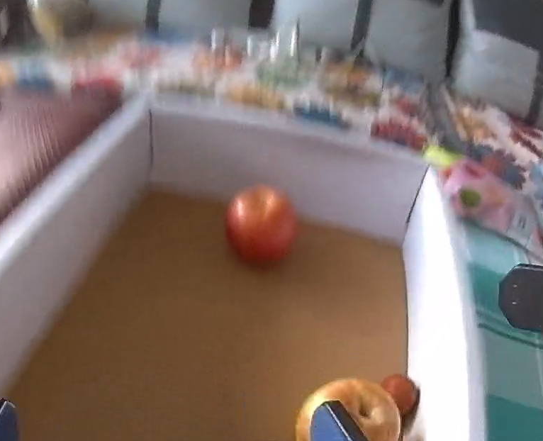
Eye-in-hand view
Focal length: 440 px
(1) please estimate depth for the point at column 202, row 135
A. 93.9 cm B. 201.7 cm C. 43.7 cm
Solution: C
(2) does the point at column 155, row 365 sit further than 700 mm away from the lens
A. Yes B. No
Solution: B
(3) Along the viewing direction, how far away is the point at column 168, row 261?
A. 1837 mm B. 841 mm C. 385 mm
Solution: C
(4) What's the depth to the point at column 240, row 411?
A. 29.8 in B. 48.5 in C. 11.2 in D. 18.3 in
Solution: C
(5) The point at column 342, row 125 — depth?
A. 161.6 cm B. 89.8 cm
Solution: B
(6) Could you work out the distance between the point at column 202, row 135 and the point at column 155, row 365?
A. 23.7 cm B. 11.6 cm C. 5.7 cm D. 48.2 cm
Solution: A
